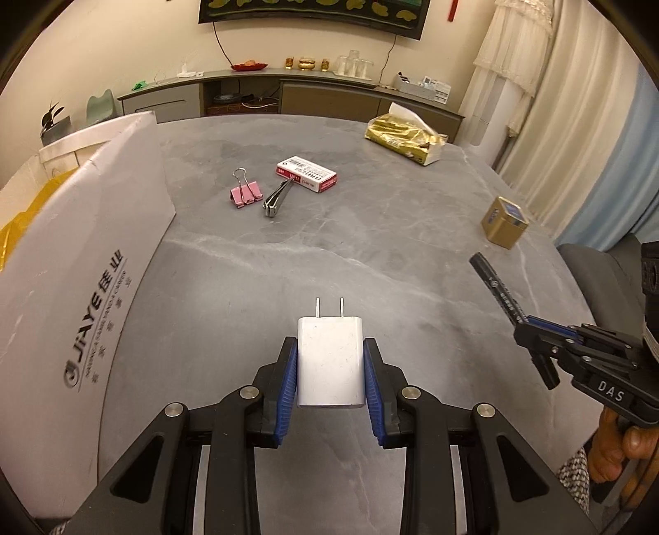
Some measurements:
<question>how far away is the white plug adapter at (330, 362) from the camera in this shot
Reply in plain English.</question>
<answer>Approximately 4.2 inches.</answer>
<question>Next: the surface at (282, 336) or the pink binder clip at (246, 194), which is closer to the camera? Reply in plain English.</question>
<answer>That's the surface at (282, 336).</answer>
<question>Looking at this photo, what's the depth of the red-and-white staple box at (307, 174)? Reply in plain English.</question>
<answer>The red-and-white staple box at (307, 174) sits about 11.2 inches away.</answer>
<question>what depth is the metal nail clipper at (277, 200) at
Reply in plain English.</question>
<answer>That's 9.9 inches.</answer>
<question>How far is the surface at (112, 307) from where the picture was taken? Reply in plain English.</question>
<answer>I'd say 5.3 inches.</answer>
<question>Depth comparison between the surface at (260, 105) and the surface at (421, 305): which is farther? Reply in plain English.</question>
<answer>The surface at (260, 105), I'd say.</answer>
<question>Measure the straight-line distance from the red-and-white staple box at (307, 174) to the metal nail clipper at (277, 200). Reply in plain English.</question>
<answer>It comes to 2.4 inches.</answer>
